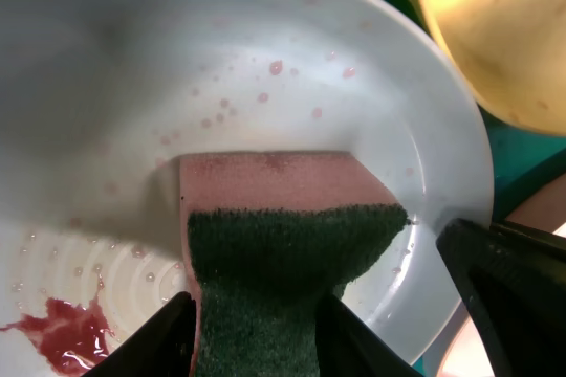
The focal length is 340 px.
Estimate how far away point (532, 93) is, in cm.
10.8
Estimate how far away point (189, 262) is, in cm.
7.7
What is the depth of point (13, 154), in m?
0.081
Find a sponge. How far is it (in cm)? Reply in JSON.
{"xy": [292, 219], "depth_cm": 7.5}
